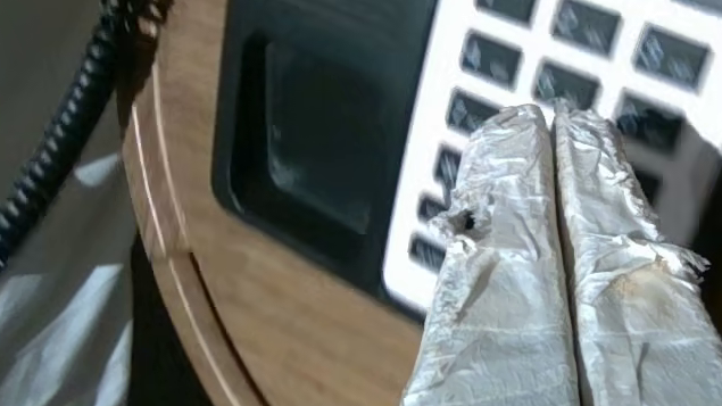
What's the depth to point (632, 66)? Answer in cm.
roughly 14.4 cm

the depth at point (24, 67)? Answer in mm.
roughly 595 mm

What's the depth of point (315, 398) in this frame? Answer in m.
roughly 0.263 m

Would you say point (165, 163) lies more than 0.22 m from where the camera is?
yes

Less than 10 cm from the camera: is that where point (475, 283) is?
yes

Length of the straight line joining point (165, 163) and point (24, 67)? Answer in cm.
roughly 36.8 cm

